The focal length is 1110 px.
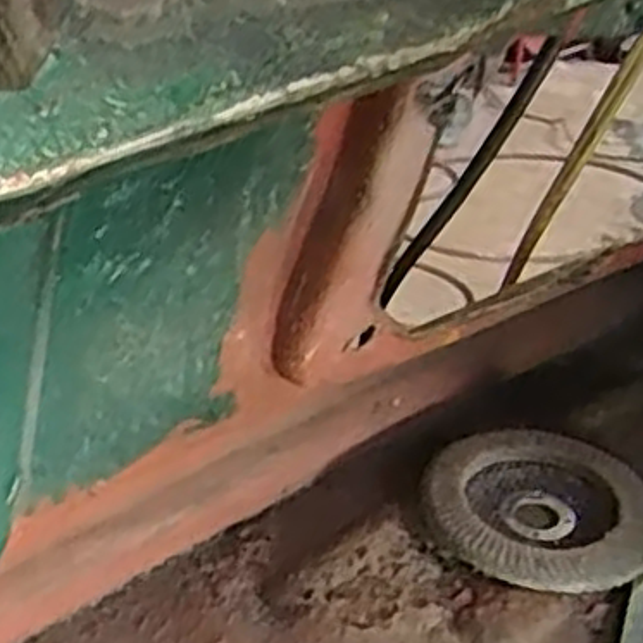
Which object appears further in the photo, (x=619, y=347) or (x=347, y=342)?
(x=619, y=347)

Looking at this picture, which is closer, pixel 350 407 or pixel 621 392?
pixel 350 407

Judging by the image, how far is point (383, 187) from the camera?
0.33 metres

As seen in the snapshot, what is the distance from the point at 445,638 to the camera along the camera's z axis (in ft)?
1.24

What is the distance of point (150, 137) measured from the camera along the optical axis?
0.609ft

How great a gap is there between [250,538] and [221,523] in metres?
0.01

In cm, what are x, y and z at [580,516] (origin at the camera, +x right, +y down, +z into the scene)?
(9.7, 7.4, 42.6)

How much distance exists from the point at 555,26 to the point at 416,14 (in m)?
0.06

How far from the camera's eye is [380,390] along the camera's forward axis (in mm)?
451

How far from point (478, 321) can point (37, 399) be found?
181mm

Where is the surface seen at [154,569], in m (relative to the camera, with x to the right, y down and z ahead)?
(-0.061, 0.090, 0.395)

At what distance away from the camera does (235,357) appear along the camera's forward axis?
1.206ft

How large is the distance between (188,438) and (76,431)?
0.06 m

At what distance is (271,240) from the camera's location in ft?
1.14

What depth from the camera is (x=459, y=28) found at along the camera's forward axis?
0.23m

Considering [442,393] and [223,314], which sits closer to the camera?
[223,314]

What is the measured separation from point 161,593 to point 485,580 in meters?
0.12

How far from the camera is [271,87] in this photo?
0.20m

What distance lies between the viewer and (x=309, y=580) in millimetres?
393

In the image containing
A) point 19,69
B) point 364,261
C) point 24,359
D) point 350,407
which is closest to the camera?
point 19,69

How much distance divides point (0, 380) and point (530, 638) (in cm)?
20.2

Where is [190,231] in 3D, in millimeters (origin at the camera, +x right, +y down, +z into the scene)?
(-38, -26, 318)

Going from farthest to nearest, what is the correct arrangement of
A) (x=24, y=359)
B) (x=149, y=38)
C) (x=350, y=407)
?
1. (x=350, y=407)
2. (x=24, y=359)
3. (x=149, y=38)
